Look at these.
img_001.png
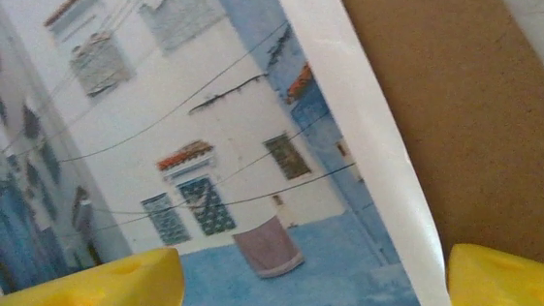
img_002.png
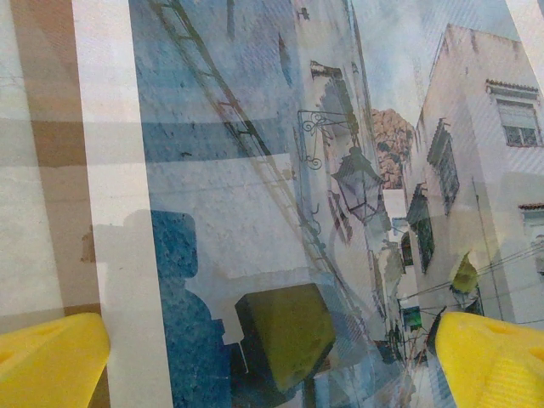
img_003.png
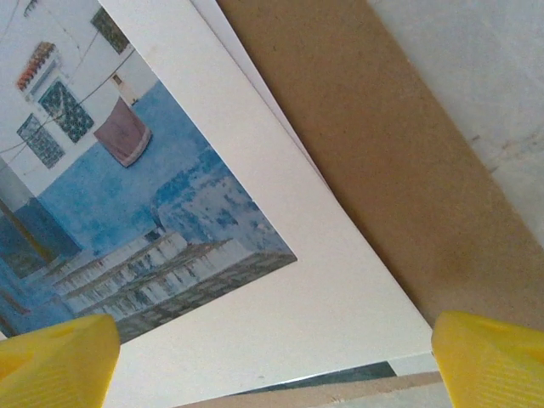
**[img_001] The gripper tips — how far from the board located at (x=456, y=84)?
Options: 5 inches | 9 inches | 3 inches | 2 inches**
2 inches

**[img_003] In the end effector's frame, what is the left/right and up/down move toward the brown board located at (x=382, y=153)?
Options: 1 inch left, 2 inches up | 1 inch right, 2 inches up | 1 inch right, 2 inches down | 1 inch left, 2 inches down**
1 inch right, 2 inches up

